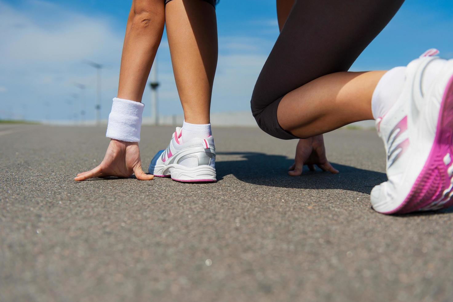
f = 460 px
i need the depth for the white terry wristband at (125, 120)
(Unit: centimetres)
85.9
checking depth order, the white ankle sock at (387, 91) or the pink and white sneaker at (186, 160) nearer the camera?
white ankle sock
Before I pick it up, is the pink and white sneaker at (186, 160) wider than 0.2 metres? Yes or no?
no
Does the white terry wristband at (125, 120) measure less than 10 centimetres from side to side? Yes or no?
yes
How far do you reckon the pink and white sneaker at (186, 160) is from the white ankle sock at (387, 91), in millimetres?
374
